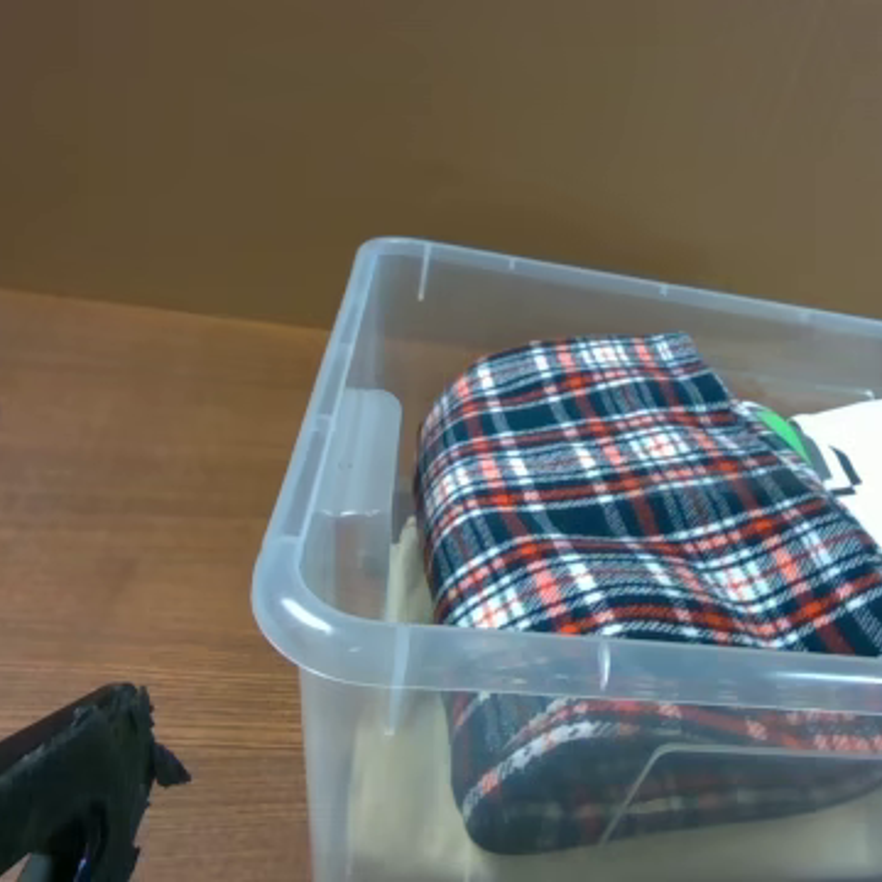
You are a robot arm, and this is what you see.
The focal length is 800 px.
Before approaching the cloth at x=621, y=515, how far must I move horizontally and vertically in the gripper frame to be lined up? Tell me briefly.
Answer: It's 0.027m right and 0.076m down.
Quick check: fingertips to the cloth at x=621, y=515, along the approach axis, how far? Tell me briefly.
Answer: The cloth at x=621, y=515: 0.172m.
